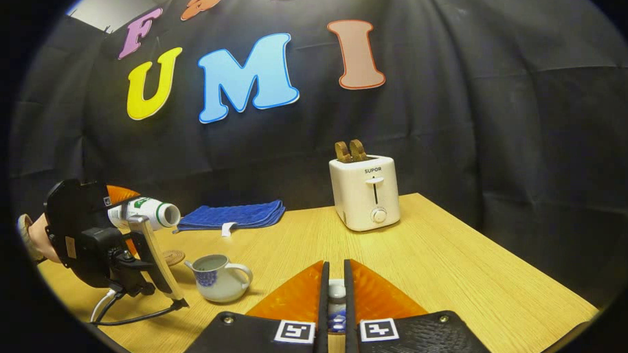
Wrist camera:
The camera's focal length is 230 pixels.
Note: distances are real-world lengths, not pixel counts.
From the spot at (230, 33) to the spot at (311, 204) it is 807 millimetres.
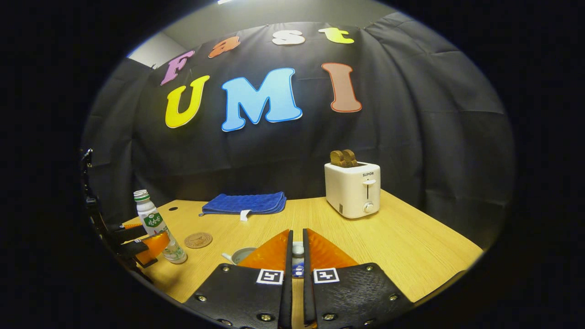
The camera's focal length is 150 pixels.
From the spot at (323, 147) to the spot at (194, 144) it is 638 millimetres.
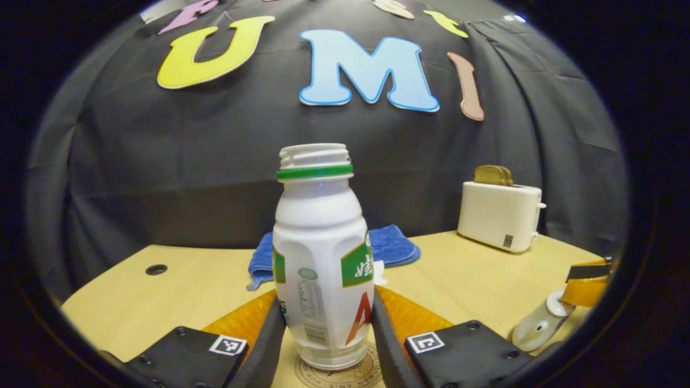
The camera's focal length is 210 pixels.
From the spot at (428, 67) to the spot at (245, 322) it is 754 millimetres.
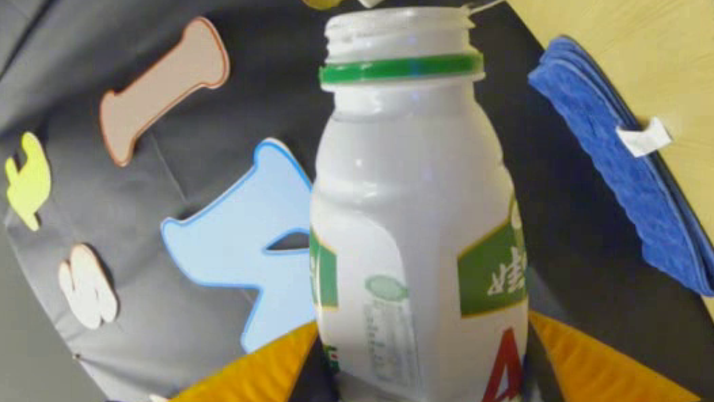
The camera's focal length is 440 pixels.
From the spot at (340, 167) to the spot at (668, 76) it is 287 millimetres.
